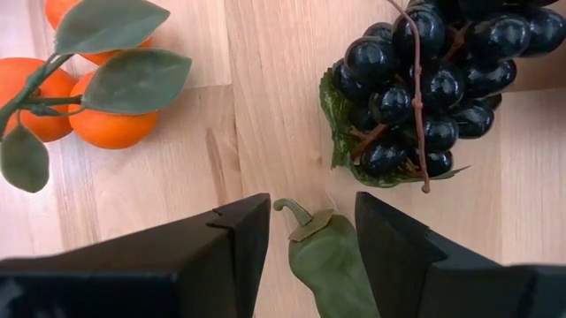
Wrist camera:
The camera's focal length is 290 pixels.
Q: If the robot visits the orange at x=51, y=128 first and then the green pepper at x=325, y=256, which way does it travel between them, right or left?
A: Right
Q: If someone who confuses left with right were asked to point at the object on the right here, which would they point at, the green pepper at x=325, y=256 or the orange at x=51, y=128?
A: The orange
